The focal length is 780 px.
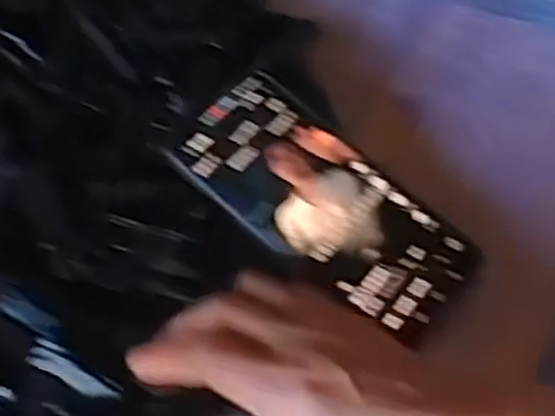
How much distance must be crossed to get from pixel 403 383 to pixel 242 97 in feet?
0.611

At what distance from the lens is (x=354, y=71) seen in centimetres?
50.7

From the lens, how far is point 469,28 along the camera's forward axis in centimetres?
54.3

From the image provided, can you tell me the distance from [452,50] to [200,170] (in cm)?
22.4

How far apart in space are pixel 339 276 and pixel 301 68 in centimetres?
16.1

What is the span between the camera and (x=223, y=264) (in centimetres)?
38.7

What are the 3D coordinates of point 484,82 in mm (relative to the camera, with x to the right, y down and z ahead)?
(139, -85, 517)

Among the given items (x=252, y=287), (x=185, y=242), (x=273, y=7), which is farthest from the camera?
(x=273, y=7)

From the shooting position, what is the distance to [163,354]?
32.3 centimetres

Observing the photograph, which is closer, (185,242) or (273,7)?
(185,242)

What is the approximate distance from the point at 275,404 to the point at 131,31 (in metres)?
0.238

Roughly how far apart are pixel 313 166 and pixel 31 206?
14.5 centimetres

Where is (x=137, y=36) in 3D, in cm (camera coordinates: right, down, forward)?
(-8.2, -10.0, 44.3)

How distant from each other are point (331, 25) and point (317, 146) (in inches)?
5.67

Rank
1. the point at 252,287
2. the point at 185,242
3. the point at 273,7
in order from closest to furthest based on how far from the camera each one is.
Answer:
the point at 252,287
the point at 185,242
the point at 273,7

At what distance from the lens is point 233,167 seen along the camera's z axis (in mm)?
407

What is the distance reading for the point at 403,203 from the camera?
416 millimetres

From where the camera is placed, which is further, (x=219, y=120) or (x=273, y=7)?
(x=273, y=7)

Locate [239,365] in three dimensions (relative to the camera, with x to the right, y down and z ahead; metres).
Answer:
(-0.015, 0.059, 0.307)

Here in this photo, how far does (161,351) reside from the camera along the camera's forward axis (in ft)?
1.068

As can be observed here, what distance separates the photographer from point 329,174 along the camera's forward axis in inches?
16.34

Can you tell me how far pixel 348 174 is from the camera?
0.418 meters

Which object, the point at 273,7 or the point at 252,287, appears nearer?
the point at 252,287
